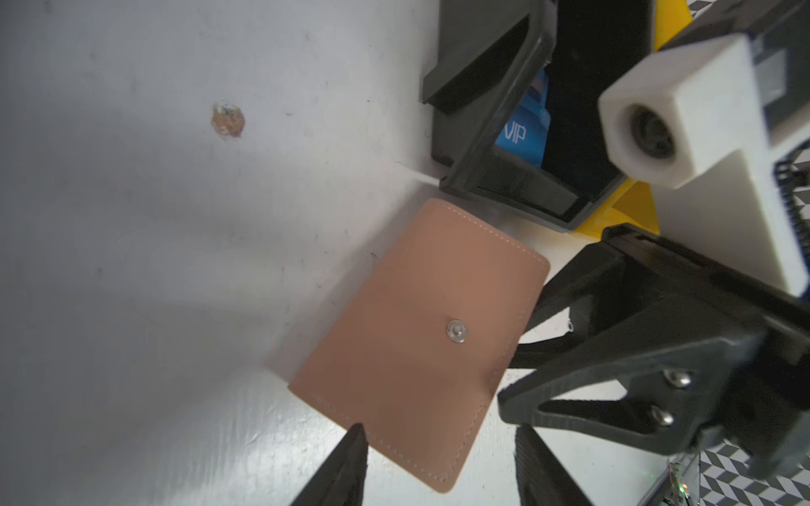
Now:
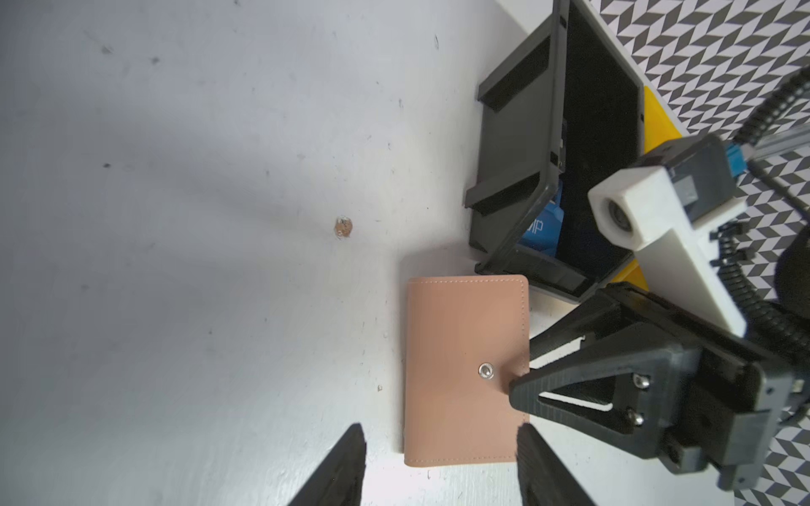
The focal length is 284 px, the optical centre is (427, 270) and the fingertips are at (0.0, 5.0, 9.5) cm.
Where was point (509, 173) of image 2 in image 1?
[483, 35]
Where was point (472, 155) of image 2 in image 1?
[429, 22]
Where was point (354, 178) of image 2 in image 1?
[241, 42]
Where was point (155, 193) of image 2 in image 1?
out of view
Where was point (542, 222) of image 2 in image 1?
[525, 129]
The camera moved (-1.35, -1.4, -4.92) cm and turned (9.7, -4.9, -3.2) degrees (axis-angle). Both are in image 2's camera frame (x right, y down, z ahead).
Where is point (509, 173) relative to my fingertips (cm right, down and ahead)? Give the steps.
In image 1: (483, 35)
Lens distortion: small
Without the rotation = (483, 35) rotated by (-9.7, 4.9, 3.2) degrees = (512, 106)
Parallax in y = 106 - 173 = -67 px
Pixels from centre = 106 - 270 = -164 px
Depth = (focal length × move down - pixels from centre × move ahead) / parallax = (284 × (-1.4) - (-164) × (-4.92)) / (-67) = (-397.6 - 806.88) / (-67) = -1204.48 / (-67) = 18.0 cm
Right of the camera ≈ 5.2 cm
Down from the camera ≈ -5.7 cm
From the fingertips = (right, down, depth) - fingertips = (5.2, -5.7, 18.0) - (0.0, 5.0, 9.5) = (5.2, -10.7, 8.5) cm
If I closed now, would that point be between the fingertips? no
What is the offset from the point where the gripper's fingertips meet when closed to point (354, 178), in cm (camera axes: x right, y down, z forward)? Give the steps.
In image 1: (241, 42)
Lens distortion: small
Without the rotation = (241, 42) rotated by (-9.7, 4.9, 3.2) degrees = (301, 112)
Parallax in y = 112 - 178 = -66 px
Pixels from centre = 112 - 270 = -158 px
Depth = (focal length × move down - pixels from centre × move ahead) / parallax = (284 × (-1.4) - (-158) × (-4.92)) / (-66) = (-397.6 - 777.36) / (-66) = -1174.96 / (-66) = 17.8 cm
Right of the camera ≈ -4.6 cm
Down from the camera ≈ -5.4 cm
From the fingertips = (right, down, depth) - fingertips = (-4.6, -5.4, 17.8) - (0.0, 5.0, 9.5) = (-4.6, -10.4, 8.3) cm
If I closed now, would that point be between the fingertips? no
